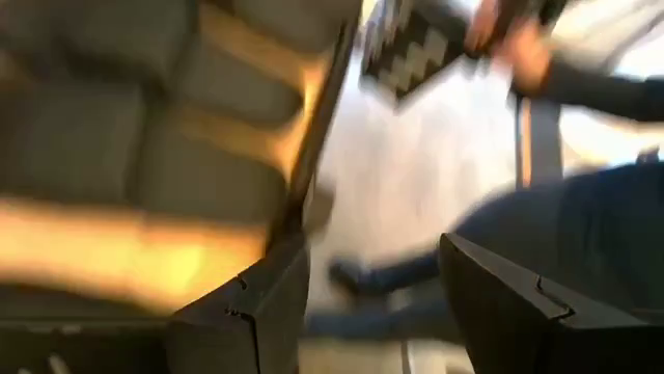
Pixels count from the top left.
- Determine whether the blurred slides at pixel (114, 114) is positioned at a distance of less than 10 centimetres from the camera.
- No
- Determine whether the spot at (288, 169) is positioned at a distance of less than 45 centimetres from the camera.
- Yes
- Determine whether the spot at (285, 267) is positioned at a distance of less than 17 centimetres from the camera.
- Yes
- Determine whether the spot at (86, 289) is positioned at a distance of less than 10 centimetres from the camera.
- No
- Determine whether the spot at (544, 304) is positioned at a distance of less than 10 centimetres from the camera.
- Yes
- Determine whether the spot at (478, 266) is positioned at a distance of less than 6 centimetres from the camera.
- No
